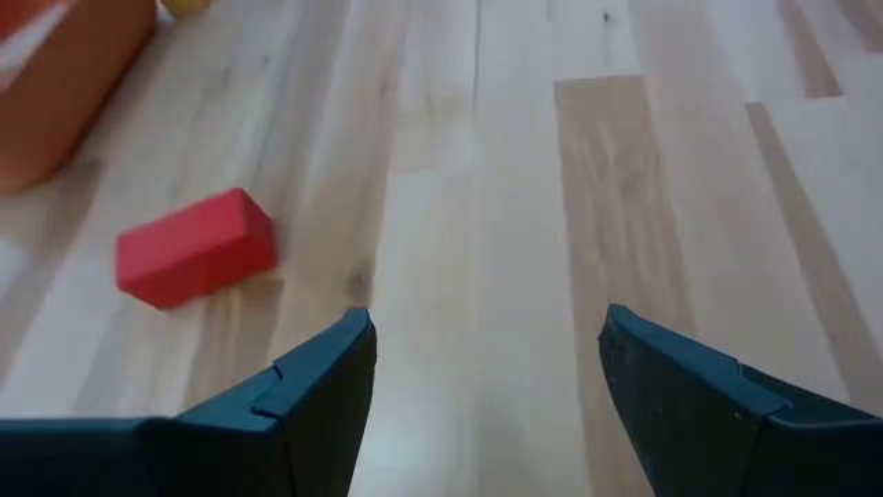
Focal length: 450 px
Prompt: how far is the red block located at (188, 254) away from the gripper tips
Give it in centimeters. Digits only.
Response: 14.9

